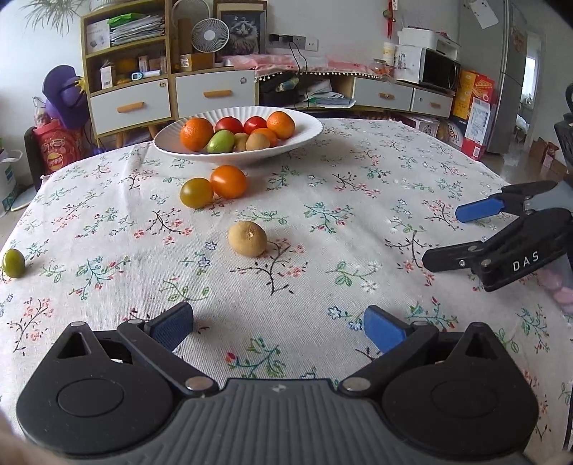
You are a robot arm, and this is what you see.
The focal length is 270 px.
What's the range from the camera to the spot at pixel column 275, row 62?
~41.1 in

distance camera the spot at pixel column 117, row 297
~6.2 in

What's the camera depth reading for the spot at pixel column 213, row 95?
~40.5 in

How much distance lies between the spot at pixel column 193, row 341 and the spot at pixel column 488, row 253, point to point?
~7.6 in

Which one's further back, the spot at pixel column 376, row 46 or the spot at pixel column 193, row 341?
the spot at pixel column 376, row 46

